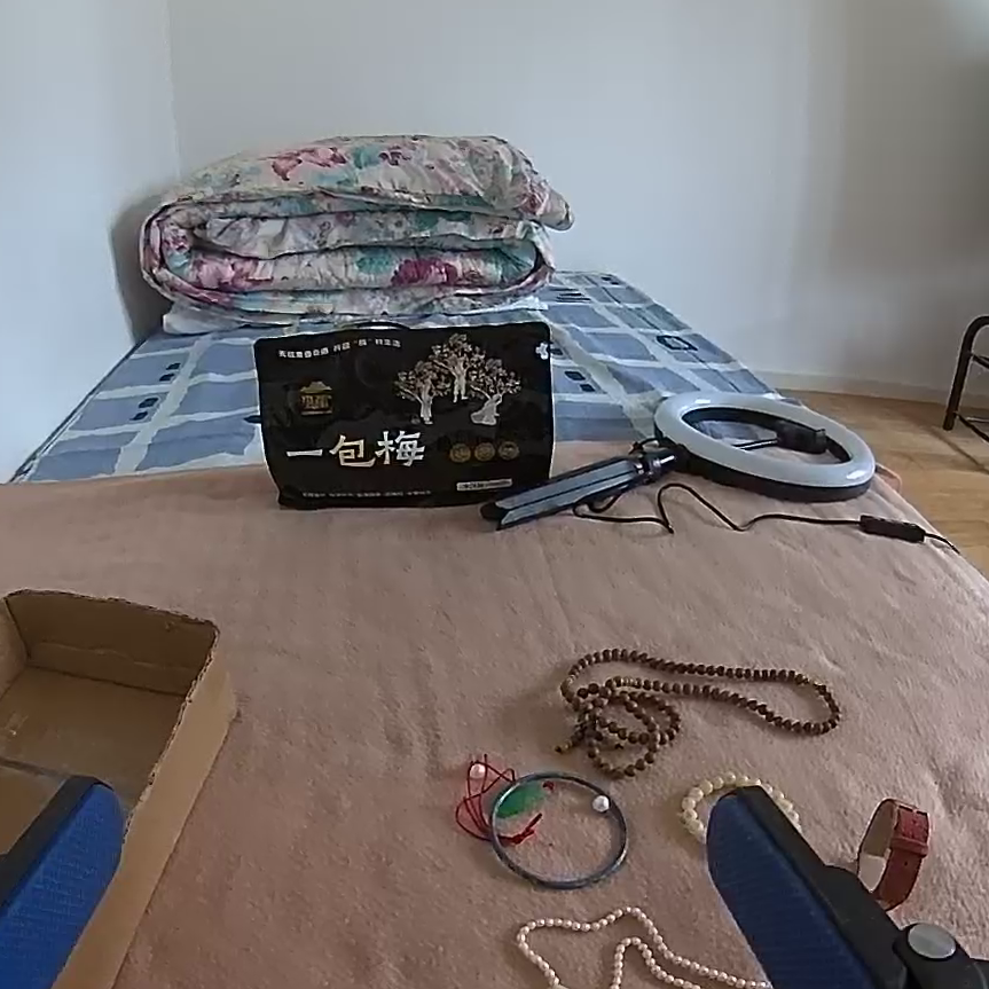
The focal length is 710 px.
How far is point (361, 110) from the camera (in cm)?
127.7
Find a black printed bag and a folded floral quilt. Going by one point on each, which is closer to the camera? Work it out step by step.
Black printed bag: pixel (413, 425), depth ≈ 55.0 cm
Folded floral quilt: pixel (355, 230), depth ≈ 107.3 cm
Compare the depths: 55.0 < 107.3
Answer: black printed bag
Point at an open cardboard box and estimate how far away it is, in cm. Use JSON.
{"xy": [29, 781], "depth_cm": 34.2}
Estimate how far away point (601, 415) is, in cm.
77.3
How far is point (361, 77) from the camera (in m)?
1.232
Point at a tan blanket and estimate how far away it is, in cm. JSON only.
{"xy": [361, 689], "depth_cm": 41.4}
